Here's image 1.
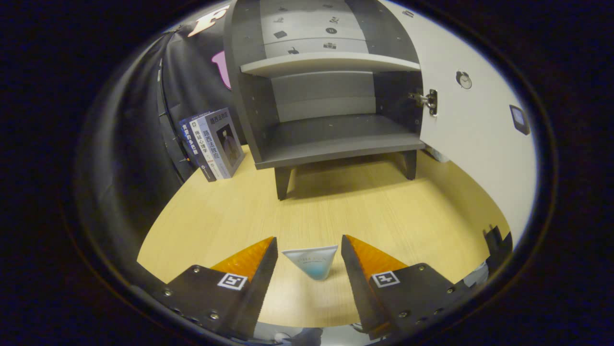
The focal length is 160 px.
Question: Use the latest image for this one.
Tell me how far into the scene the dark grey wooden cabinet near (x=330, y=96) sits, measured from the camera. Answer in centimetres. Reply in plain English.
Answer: From the lens, the dark grey wooden cabinet near (x=330, y=96) is about 48.3 centimeters away.

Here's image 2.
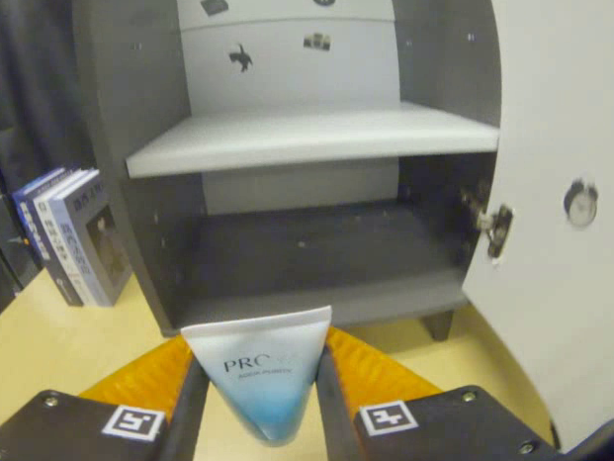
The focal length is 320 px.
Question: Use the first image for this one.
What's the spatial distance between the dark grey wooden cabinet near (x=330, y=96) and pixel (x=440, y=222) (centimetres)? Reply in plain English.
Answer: The dark grey wooden cabinet near (x=330, y=96) and pixel (x=440, y=222) sit about 54.5 centimeters from each other.

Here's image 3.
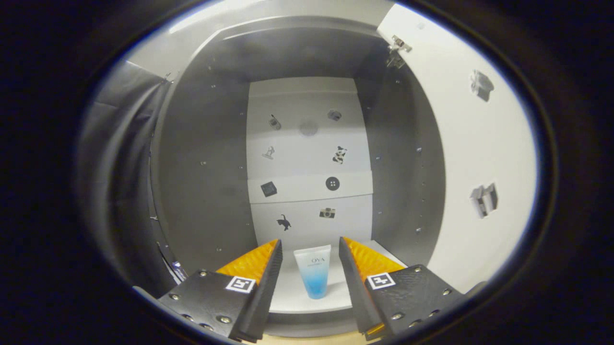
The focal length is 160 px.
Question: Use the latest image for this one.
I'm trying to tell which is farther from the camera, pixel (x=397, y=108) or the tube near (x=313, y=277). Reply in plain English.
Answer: Of pixel (x=397, y=108) and the tube near (x=313, y=277), the one sitting further away is pixel (x=397, y=108).

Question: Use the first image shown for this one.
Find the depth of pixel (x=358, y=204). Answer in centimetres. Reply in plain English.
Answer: Pixel (x=358, y=204) has a depth from the camera of 32.1 centimeters.

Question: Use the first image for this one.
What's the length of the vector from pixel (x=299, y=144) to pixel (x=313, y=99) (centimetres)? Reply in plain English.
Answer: Pixel (x=313, y=99) lies at a distance from pixel (x=299, y=144) of about 28.5 centimeters.

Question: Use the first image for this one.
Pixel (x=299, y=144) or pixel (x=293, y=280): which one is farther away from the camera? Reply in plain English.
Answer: Seen from the camera, of pixel (x=299, y=144) and pixel (x=293, y=280) the further one is pixel (x=299, y=144).

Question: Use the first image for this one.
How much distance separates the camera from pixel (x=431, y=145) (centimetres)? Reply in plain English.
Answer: Relative to the camera, pixel (x=431, y=145) sits at a depth of 25.9 centimeters.

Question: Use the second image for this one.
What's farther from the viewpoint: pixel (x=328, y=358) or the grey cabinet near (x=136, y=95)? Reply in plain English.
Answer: Checking pixel (x=328, y=358) against the grey cabinet near (x=136, y=95), the farther from the camera turns out to be the grey cabinet near (x=136, y=95).

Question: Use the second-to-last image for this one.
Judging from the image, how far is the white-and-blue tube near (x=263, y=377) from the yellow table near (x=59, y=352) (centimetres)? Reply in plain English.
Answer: Measured point to point, the white-and-blue tube near (x=263, y=377) and the yellow table near (x=59, y=352) are 53.4 centimeters apart.

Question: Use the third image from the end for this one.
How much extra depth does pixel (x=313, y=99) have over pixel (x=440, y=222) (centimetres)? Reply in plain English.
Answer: Seen from the camera, pixel (x=313, y=99) lies further off than pixel (x=440, y=222) by about 25.2 centimeters.

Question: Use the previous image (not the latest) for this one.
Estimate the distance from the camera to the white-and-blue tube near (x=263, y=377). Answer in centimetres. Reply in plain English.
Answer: Along the camera's viewing axis, the white-and-blue tube near (x=263, y=377) is 12.0 centimeters out.

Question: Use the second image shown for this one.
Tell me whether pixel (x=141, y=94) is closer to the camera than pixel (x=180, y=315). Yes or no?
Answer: Yes.

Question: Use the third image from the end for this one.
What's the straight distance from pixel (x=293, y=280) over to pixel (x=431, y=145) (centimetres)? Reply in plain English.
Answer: Straight-line distance, pixel (x=293, y=280) to pixel (x=431, y=145): 39.8 centimeters.

